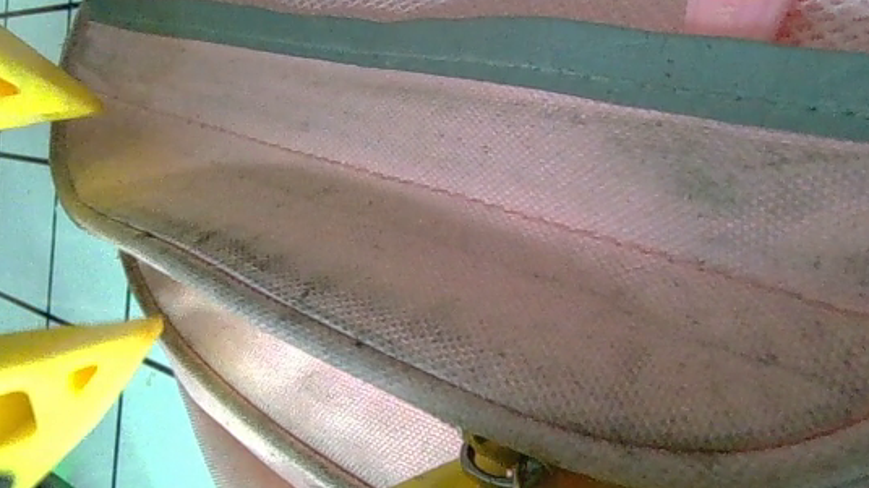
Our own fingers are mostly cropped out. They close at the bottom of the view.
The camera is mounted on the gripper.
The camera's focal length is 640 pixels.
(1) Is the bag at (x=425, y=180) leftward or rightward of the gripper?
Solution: Pretty sure it's left.
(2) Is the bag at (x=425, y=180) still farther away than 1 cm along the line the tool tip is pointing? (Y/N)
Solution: Y.
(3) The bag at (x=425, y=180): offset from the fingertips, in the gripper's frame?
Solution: Go 1.4 cm to the left, 3.6 cm up and 2.8 cm forward.
